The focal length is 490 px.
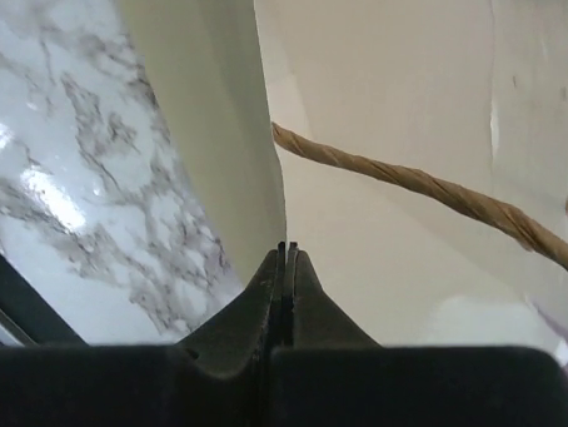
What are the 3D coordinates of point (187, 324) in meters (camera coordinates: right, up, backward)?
(-0.087, -0.100, -0.452)

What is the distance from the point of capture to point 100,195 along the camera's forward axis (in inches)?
15.27

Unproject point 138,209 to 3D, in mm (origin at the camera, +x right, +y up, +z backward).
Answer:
(-117, 3, -401)

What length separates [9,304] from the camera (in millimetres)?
394

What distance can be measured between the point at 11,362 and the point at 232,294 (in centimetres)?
42.8

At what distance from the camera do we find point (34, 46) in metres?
0.339

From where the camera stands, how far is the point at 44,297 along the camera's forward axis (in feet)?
1.312

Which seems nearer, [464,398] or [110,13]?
[464,398]

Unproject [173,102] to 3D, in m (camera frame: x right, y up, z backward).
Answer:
(-0.081, 0.082, -0.361)

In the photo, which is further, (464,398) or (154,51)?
(154,51)

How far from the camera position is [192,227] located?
422 mm

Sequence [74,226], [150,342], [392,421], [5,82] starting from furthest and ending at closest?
[150,342] → [74,226] → [5,82] → [392,421]

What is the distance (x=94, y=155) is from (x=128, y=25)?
0.099m

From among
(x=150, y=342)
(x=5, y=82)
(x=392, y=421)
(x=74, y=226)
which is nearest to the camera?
(x=392, y=421)

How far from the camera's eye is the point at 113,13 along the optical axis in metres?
0.348

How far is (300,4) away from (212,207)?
0.181 m

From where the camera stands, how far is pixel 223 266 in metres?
0.444

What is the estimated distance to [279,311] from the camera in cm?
9.9

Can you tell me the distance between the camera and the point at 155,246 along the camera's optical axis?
41.7 cm

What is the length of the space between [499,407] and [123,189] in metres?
0.389

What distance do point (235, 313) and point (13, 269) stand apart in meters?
0.351

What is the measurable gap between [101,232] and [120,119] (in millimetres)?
91
